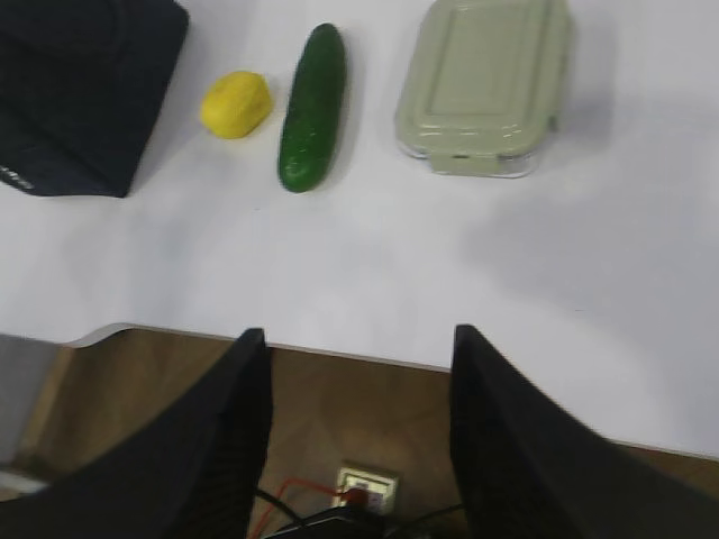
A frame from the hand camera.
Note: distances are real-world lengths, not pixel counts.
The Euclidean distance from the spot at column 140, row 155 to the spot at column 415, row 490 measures 871 millimetres.
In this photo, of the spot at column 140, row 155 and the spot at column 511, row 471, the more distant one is the spot at column 140, row 155.
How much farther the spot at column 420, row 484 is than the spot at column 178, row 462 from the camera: 1038 millimetres.
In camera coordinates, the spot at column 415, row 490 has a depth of 1108 millimetres.
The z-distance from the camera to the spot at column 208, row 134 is 517 millimetres.
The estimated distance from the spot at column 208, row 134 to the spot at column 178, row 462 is 481 millimetres.
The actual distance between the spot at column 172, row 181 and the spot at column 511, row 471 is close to 482 millimetres.
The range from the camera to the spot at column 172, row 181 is 508 millimetres.
